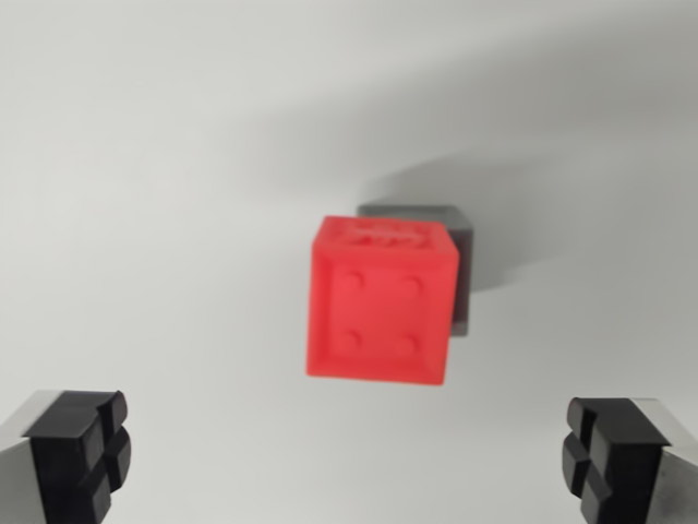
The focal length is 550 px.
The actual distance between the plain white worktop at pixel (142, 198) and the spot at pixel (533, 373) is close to 24.6cm.
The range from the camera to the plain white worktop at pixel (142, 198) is 30.1cm.
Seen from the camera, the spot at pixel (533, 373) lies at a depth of 33.2cm.
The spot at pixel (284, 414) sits 33.9cm from the camera.
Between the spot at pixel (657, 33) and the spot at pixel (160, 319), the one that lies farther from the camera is the spot at pixel (160, 319).
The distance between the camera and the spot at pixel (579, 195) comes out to 30.1cm.
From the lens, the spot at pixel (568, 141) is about 29.3cm away.
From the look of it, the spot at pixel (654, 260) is 31.2cm from the camera.
